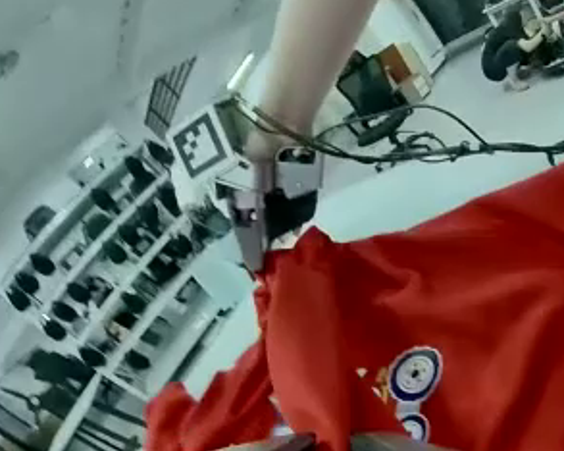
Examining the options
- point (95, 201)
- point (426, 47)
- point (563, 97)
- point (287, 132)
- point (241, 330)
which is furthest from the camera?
point (426, 47)

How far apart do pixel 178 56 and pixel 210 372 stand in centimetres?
444.7

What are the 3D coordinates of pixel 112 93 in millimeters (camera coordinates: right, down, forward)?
(-2057, -1641, 3366)

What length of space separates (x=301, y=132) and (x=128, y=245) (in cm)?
286.2

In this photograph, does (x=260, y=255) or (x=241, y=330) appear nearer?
(x=260, y=255)

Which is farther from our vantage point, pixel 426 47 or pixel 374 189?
pixel 426 47

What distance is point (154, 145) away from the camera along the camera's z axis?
9.600 feet

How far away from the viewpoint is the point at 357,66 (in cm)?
270.8

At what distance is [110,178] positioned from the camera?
2809 millimetres

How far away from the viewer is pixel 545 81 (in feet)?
6.437

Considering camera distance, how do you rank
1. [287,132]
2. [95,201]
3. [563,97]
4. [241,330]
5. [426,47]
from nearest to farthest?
[287,132] → [241,330] → [563,97] → [95,201] → [426,47]

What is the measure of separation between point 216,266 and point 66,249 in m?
1.604

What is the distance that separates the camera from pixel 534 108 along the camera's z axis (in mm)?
1791

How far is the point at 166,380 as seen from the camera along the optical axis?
250.8cm

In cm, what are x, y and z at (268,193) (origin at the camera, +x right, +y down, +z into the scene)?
(-1.4, -3.3, 31.1)

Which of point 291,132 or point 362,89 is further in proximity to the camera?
point 362,89

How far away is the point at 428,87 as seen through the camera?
178.20 inches

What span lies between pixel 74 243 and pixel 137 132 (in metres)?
1.564

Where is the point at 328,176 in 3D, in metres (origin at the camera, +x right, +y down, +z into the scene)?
(0.678, -0.752, 4.405)

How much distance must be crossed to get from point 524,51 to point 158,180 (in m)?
3.720

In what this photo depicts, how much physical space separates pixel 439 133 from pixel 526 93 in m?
0.921

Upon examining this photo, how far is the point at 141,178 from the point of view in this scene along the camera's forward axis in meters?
2.948

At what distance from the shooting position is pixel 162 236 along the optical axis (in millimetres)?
2924
